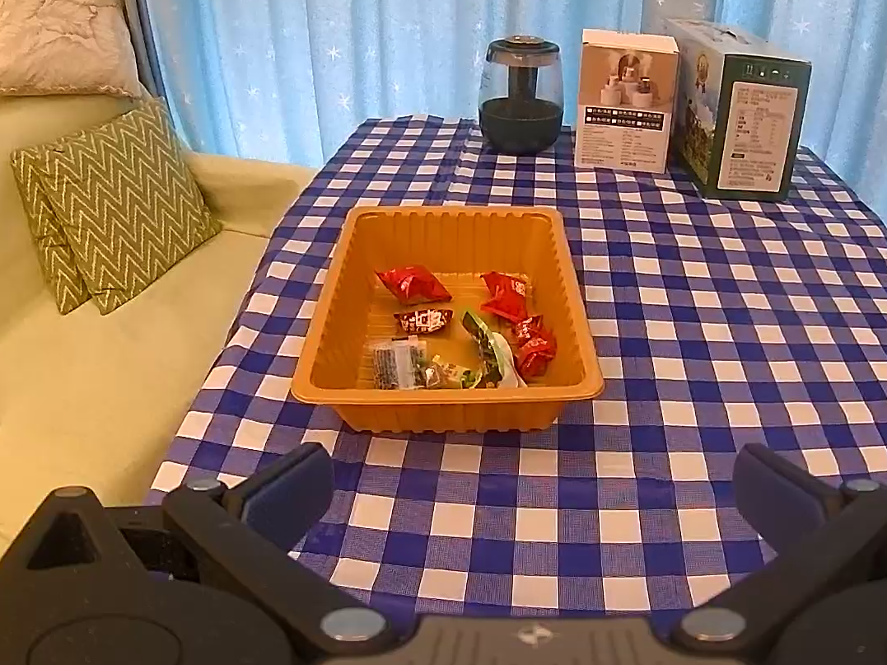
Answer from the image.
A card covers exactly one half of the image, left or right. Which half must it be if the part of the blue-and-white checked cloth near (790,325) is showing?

left

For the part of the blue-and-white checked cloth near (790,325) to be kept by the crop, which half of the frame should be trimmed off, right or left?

left

